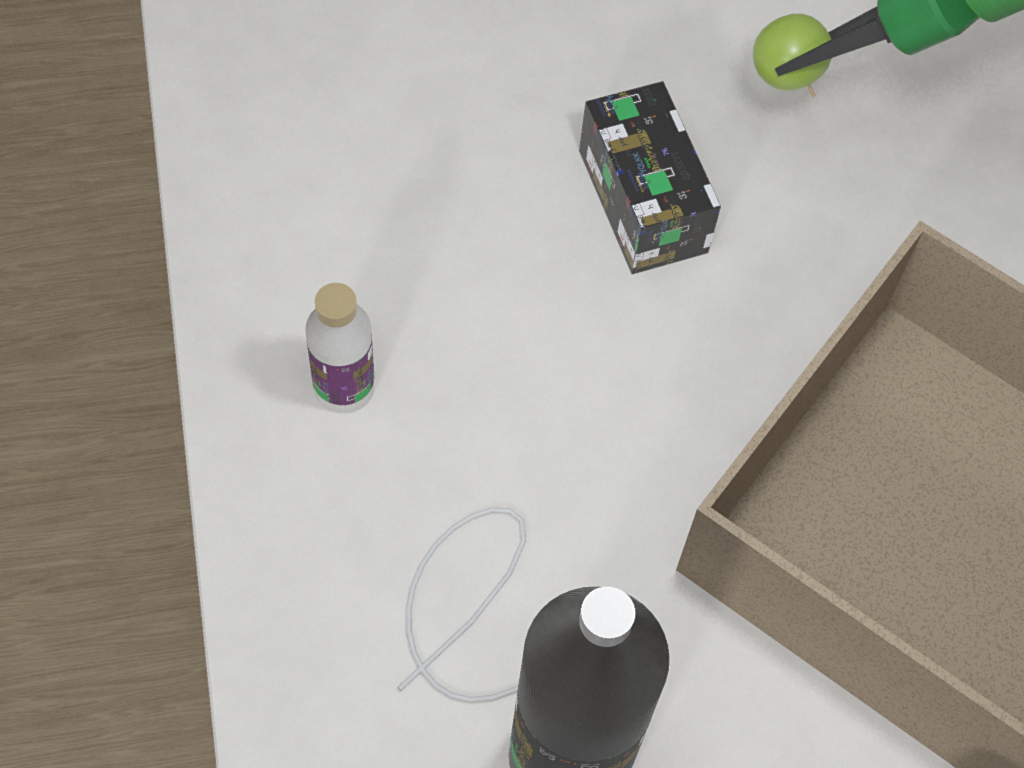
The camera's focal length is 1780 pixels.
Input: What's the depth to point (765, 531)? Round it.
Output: 135 cm
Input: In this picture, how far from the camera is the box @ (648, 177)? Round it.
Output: 141 cm
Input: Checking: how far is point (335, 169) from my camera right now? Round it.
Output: 149 cm
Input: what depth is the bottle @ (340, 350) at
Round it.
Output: 130 cm
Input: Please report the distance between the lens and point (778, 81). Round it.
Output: 137 cm
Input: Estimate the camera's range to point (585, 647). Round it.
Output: 101 cm
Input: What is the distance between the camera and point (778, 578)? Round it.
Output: 123 cm
